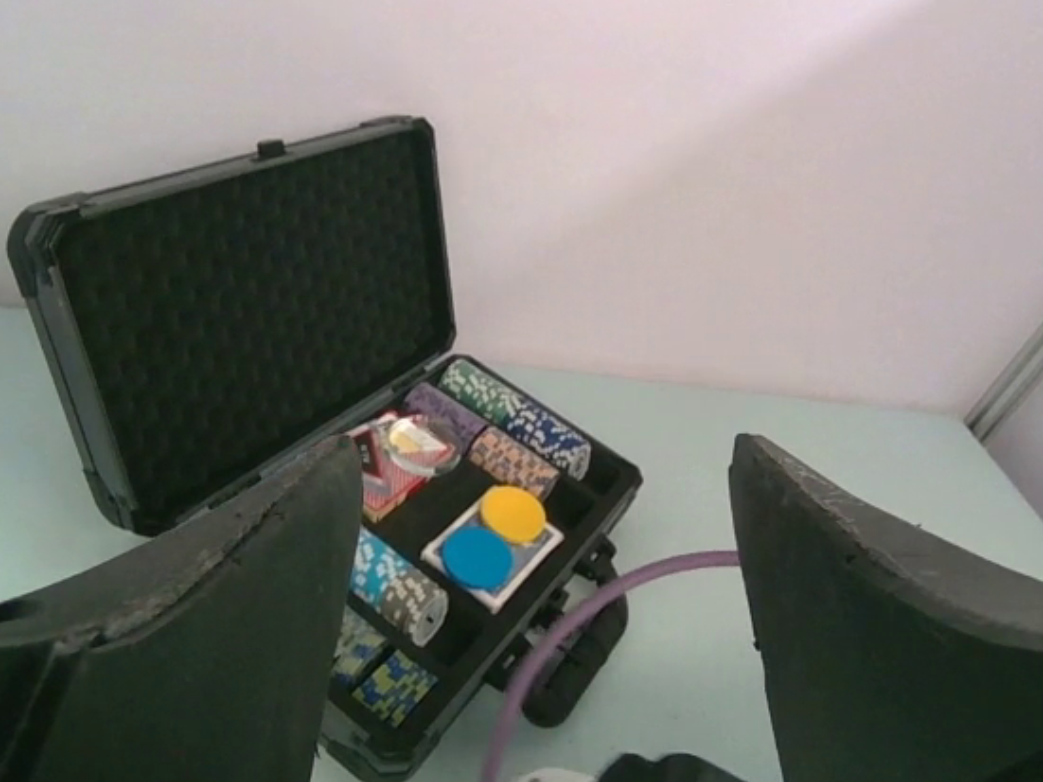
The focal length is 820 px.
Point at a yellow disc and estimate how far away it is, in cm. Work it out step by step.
Location: (512, 512)
Edges: (482, 498), (541, 528)
Span in pixels = √((541 - 482)² + (528 - 498)²) = 66 px
Real span ≈ 4.9 cm
Depth = focal length × real span / span in pixels = 820 × 4.9 / 66 = 60.9 cm
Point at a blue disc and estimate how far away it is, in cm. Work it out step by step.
Location: (474, 550)
Edges: (452, 533), (503, 584)
Span in pixels = √((503 - 452)² + (584 - 533)²) = 72 px
Real span ≈ 5.0 cm
Depth = focal length × real span / span in pixels = 820 × 5.0 / 72 = 56.9 cm
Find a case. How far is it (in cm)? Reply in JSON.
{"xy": [233, 284], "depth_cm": 54.9}
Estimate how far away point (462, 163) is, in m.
0.71
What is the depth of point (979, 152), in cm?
79.9
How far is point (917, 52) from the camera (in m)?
0.72
